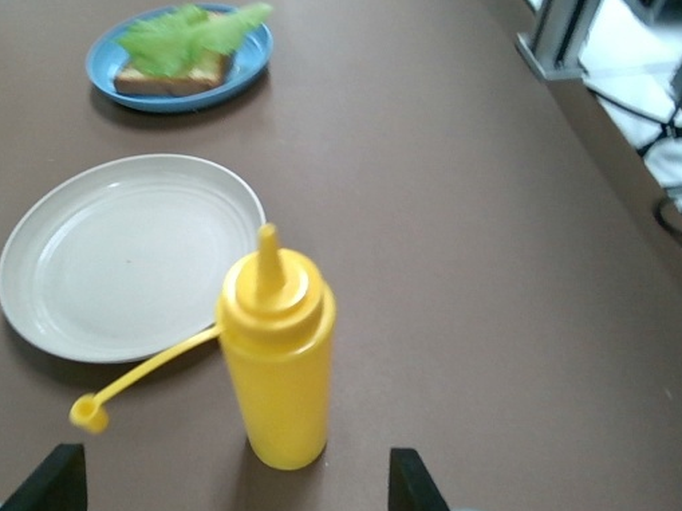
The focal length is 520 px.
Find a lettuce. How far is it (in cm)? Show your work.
Pixel: (168, 43)
Edge pixels: (132, 57), (271, 9)
Apparent size = √((271 − 132)² + (57 − 9)²) = 147 px
Actual size ≈ 15.2 cm
Distance from the camera = focal length × actual size / apparent size = 520 × 15.2 / 147 = 53.8 cm
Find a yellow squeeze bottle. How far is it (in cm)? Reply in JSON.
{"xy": [275, 305], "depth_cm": 18.1}
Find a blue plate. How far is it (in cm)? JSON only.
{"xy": [105, 59], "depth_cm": 55.6}
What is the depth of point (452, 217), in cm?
40.7
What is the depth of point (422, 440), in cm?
29.9
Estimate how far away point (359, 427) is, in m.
0.306
